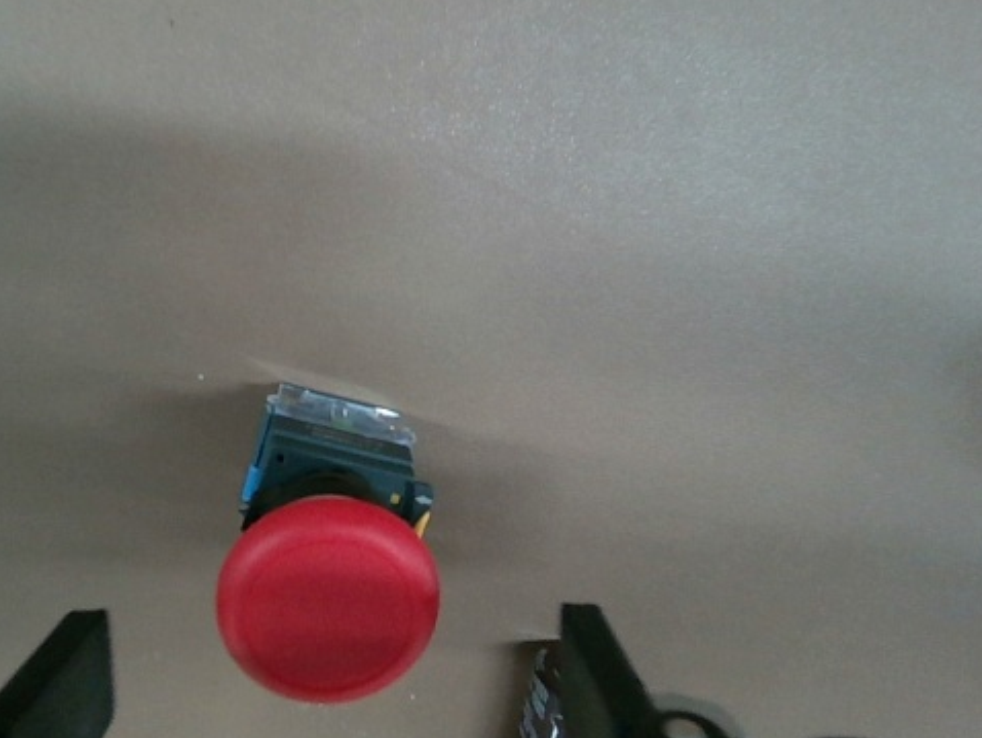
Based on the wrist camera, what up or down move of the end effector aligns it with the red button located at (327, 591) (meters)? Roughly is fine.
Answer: up 0.02
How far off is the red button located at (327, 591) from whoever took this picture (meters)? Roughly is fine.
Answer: 0.13
